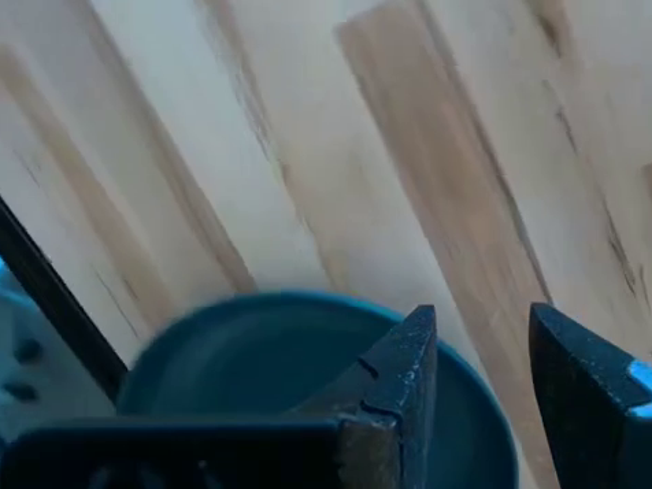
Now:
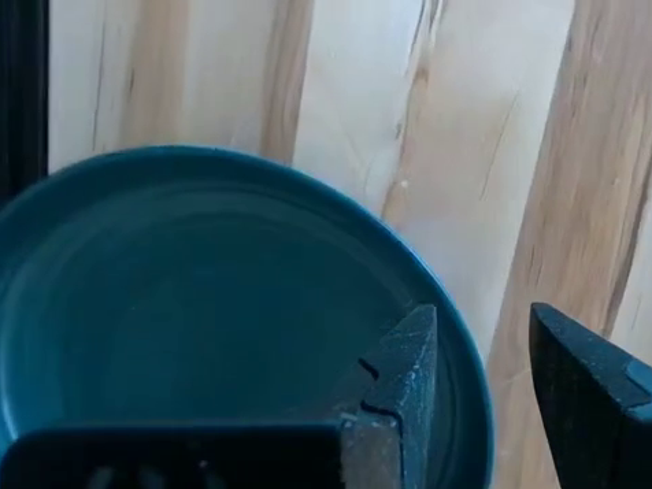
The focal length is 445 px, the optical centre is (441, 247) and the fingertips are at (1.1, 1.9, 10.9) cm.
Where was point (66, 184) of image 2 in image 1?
[142, 370]
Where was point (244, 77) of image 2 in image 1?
[182, 237]
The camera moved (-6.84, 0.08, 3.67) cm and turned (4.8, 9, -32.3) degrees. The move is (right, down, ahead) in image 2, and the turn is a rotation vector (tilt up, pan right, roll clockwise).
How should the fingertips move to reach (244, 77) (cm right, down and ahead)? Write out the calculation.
Same point in image 1: (182, 237)
Lens distortion: small
With the camera's turn undone = (182, 237) rotated by (-4.8, -9, 32.3) degrees = (127, 103)
Shift in x = 127 - 244 = -117 px
Pixels from centre = 127 - 441 = -314 px
Depth = (focal length * move right - pixels from centre * move ahead) / shift = (445 * (-6.84) - (-314) * 3.67) / (-117) = (-3043.8 - (-1152.38)) / (-117) = -1891.42 / (-117) = 16.2 cm
Right of the camera = (x - centre x) * depth / focal length = (244 - 441) * 16.2 / 445 = -7.2 cm
Down from the camera = (y - centre y) * depth / focal length = (77 - 247) * 16.2 / 445 = -6.2 cm
Offset = (right, down, depth) - fingertips = (-7.2, -6.2, 16.2) - (1.1, 1.9, 10.9) = (-8.3, -8.1, 5.3) cm
Would the fingertips close on that exact spot? no
